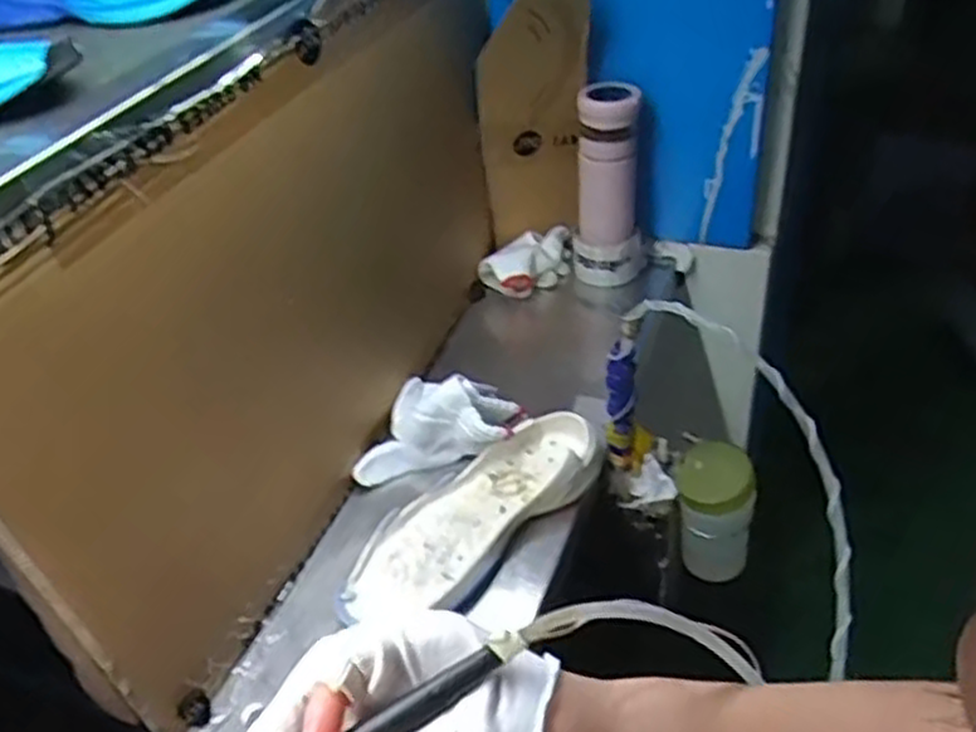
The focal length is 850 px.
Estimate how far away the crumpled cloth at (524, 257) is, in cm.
105.6
